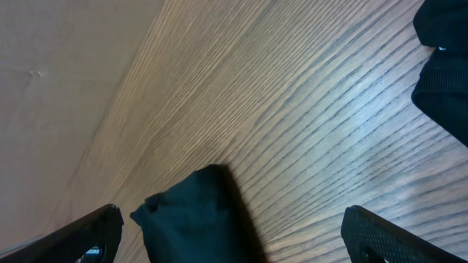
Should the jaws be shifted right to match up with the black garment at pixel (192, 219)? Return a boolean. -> false
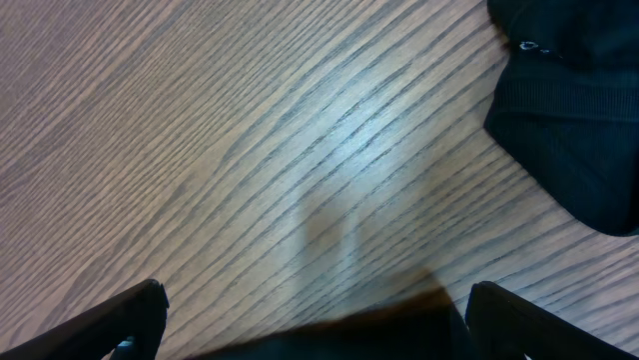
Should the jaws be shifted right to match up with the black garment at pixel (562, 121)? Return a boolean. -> true
